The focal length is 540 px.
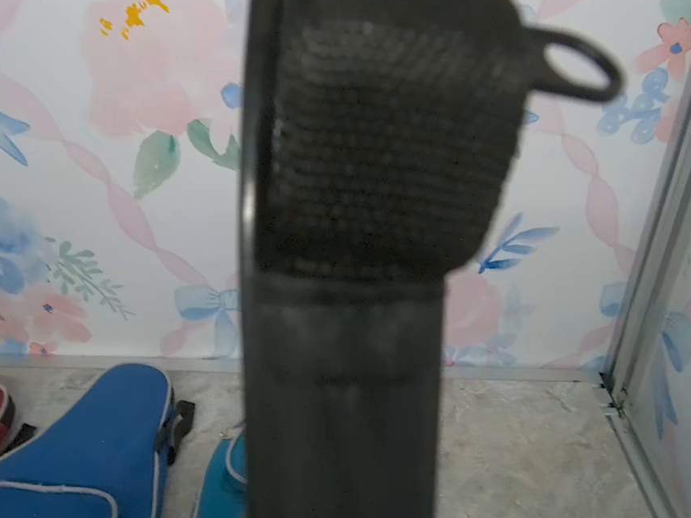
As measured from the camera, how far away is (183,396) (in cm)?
72.0

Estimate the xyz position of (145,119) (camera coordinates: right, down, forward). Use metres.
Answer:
(-0.208, -0.138, 0.558)

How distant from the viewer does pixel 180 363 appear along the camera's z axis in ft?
2.363

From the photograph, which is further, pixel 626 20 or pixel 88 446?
pixel 88 446

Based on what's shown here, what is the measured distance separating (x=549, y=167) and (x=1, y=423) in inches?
26.64

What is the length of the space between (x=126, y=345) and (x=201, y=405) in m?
0.119

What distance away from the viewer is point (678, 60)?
50.2 centimetres

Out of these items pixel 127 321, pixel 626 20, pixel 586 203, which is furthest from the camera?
pixel 127 321

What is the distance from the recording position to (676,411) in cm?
63.5

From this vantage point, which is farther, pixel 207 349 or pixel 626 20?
pixel 207 349

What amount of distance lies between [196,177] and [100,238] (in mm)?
140

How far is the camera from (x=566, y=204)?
1.921ft

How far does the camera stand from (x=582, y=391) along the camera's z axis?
2.340 feet

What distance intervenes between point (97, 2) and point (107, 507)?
46.2 cm

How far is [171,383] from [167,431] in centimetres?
8.8

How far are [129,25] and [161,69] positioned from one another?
47 millimetres

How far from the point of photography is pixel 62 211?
2.020ft

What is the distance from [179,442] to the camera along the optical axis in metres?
0.659

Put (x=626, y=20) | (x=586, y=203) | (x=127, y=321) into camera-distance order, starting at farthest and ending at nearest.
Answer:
(x=127, y=321), (x=586, y=203), (x=626, y=20)

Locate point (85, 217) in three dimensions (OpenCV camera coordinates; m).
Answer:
(-0.294, -0.047, 0.618)

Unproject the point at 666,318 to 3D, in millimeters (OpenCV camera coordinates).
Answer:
(377, 63, 636)

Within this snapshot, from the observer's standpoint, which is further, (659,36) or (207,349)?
(207,349)

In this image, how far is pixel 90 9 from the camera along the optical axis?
504 millimetres
